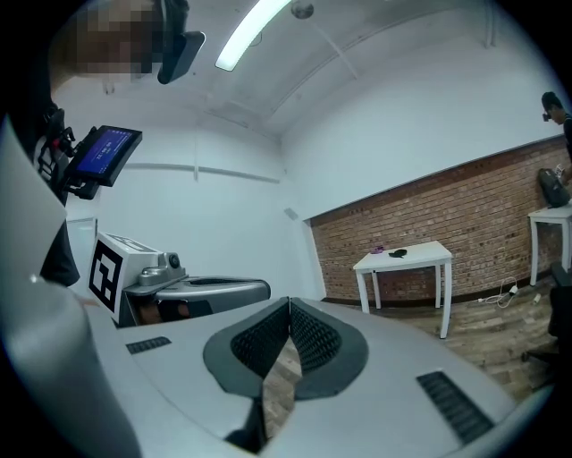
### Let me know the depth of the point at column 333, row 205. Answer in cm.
183.6 centimeters

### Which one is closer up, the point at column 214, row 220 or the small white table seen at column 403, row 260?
The small white table seen at column 403, row 260

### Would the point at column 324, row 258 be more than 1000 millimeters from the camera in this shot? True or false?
True

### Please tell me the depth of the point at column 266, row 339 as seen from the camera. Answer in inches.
2.9 inches

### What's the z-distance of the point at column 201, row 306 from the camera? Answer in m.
0.094 meters

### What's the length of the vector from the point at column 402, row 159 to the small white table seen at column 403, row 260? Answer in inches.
42.5 inches

